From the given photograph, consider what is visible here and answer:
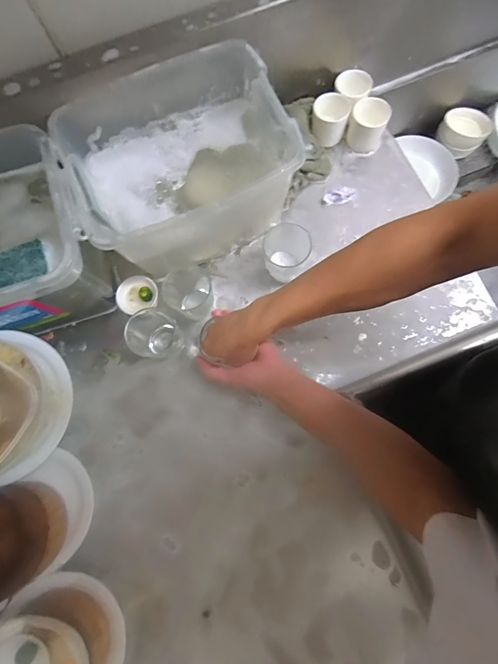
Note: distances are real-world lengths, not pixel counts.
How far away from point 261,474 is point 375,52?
0.81 meters

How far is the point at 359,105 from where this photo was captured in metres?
0.59

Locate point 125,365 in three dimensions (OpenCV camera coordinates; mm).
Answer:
(-224, 60, 589)

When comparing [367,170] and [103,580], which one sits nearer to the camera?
[103,580]

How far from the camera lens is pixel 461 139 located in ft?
2.63

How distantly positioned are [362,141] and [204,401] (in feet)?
1.96

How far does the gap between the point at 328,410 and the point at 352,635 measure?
1.153 ft

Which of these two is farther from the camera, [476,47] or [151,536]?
[476,47]

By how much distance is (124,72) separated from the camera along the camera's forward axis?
48.7 cm

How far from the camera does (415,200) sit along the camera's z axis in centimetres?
63.1

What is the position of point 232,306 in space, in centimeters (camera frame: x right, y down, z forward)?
(-3.1, -4.7, 60.4)

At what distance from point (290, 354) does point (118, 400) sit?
1.034 feet

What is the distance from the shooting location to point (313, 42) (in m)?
0.59

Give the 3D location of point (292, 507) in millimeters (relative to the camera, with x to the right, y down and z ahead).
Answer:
(69, 280, 521)

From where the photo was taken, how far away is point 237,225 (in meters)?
0.52

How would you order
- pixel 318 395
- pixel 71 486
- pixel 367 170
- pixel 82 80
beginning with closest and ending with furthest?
pixel 318 395 < pixel 82 80 < pixel 71 486 < pixel 367 170

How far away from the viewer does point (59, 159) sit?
469 mm

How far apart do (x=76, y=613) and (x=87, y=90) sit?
77.9 cm

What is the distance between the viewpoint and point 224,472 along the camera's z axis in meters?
0.54

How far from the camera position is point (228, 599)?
19.24 inches

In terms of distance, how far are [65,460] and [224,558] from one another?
0.998ft

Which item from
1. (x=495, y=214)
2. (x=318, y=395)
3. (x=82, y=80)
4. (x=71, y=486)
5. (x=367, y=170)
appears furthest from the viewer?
(x=367, y=170)
